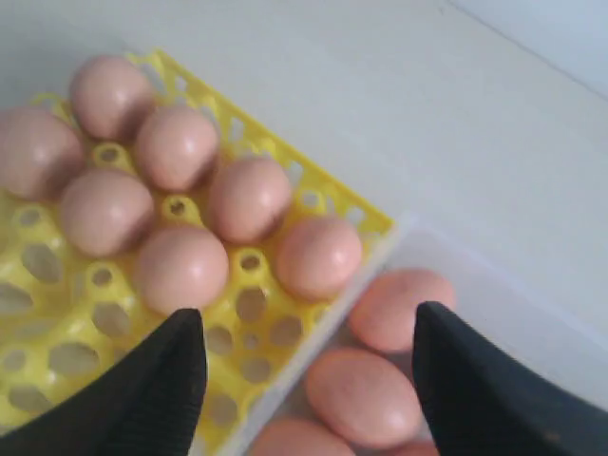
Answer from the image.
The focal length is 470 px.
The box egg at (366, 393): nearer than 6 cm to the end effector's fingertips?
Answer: no
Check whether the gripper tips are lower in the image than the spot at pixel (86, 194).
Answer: yes
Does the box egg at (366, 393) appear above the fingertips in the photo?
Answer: no
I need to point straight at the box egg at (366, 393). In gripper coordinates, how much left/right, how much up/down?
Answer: right by 2.9 cm / down by 8.3 cm
